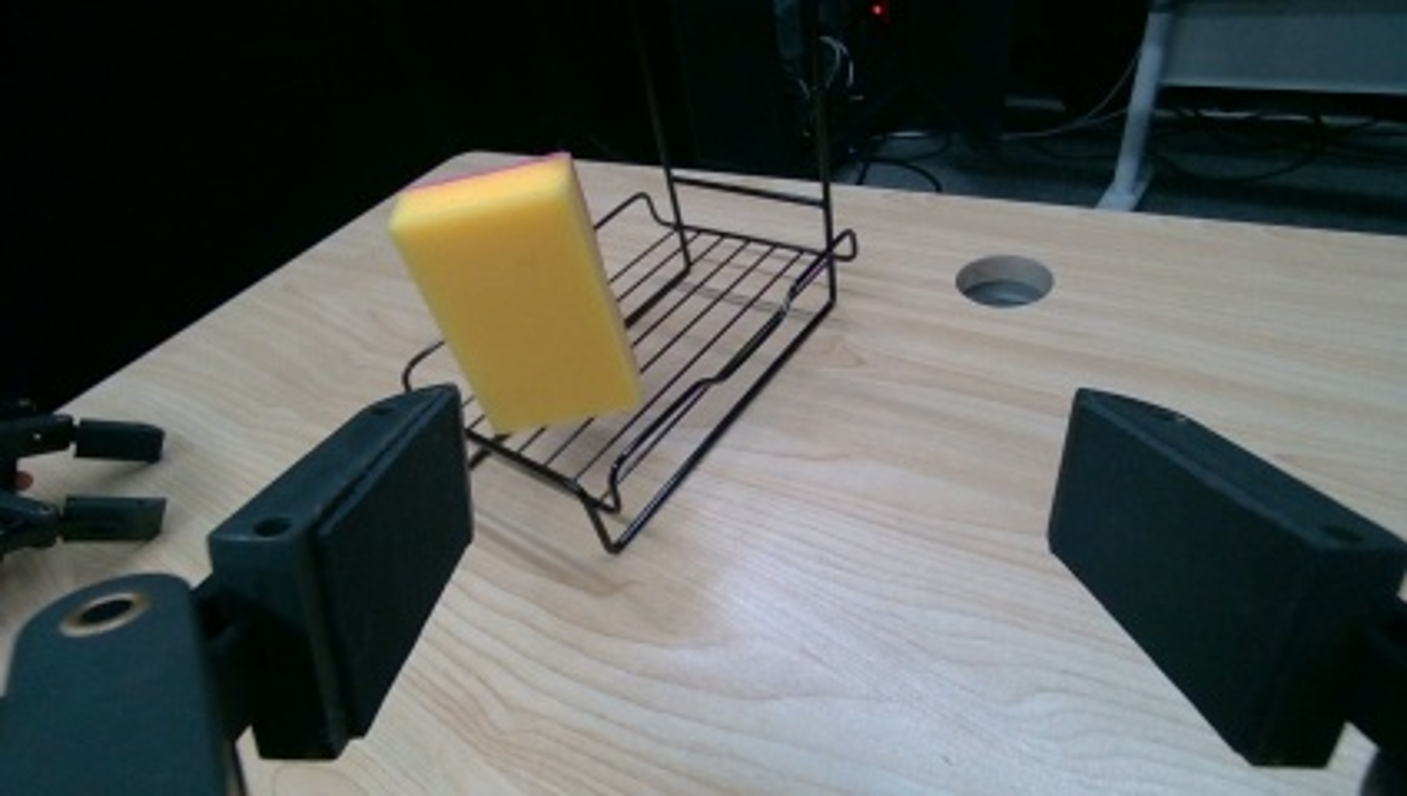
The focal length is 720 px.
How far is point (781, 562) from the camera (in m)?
0.29
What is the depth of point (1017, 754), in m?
0.22
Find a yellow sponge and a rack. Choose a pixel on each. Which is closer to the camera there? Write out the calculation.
Yellow sponge: pixel (489, 230), depth ≈ 26.2 cm
Rack: pixel (725, 290), depth ≈ 44.3 cm
Compare the depths: 26.2 < 44.3
Answer: yellow sponge
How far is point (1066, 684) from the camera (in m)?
0.23
